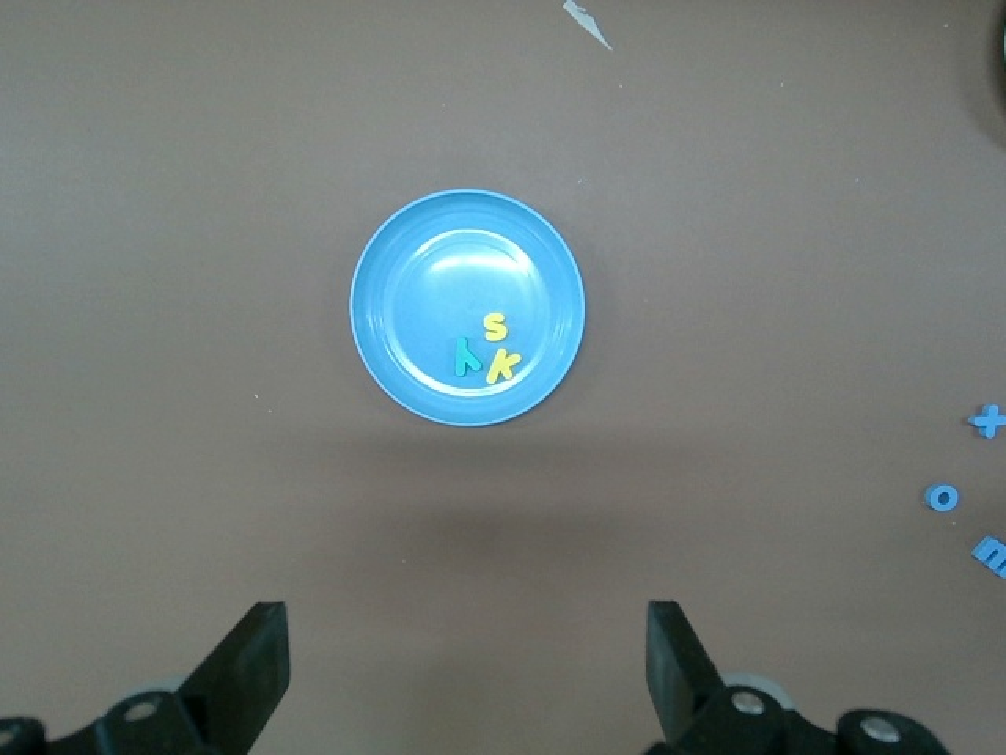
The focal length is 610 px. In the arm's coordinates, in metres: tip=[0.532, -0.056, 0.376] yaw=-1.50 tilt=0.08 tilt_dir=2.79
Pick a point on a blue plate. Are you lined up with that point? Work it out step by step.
Blue plate: at (393, 268)
Spot straight below the gripper: (509, 388)
Offset right in the picture: about -0.097 m
Offset up in the picture: about 0.105 m
Picture right, in the arm's axes = (cos(yaw), sin(yaw)) = (cos(-1.50), sin(-1.50)) = (0.071, -0.997)
Picture up, in the arm's axes = (-sin(yaw), cos(yaw)) = (0.997, 0.071)
Move = offset right * picture right + offset up * picture up = -0.097 * (0.071, -0.997) + 0.105 * (0.997, 0.071) = (0.098, 0.104) m
Goal = tip + move = (0.532, -0.056) + (0.098, 0.104) = (0.630, 0.048) m
Length of the move = sqrt(0.098^2 + 0.104^2) = 0.143 m
Lined up (within 0.02 m)? 0.143 >= 0.02, so no
